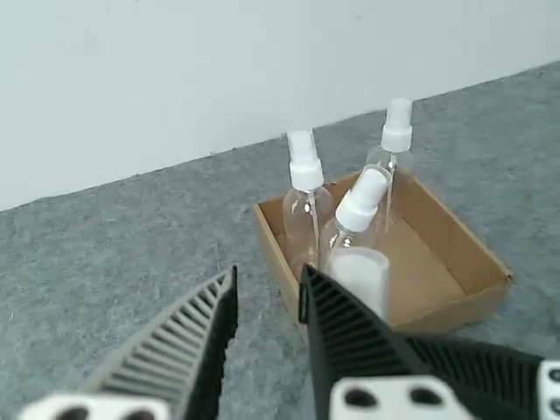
Depth-wise, the box at x=455, y=262 exceeds the point at x=204, y=327 by 21.7 cm.
The nearer to the camera, of the point at x=550, y=346 and the point at x=46, y=109, is the point at x=550, y=346.
The distance between the lens and the point at x=521, y=236 is 33.5 cm.
The camera is separated from the point at x=92, y=236 by 37.8 cm.
Of the point at x=528, y=298 and the point at x=173, y=263, the more distant from the viewpoint is the point at x=173, y=263.
In the real scene, the point at x=173, y=263 and the box at x=455, y=262 are separated by 23.6 cm, point to point.
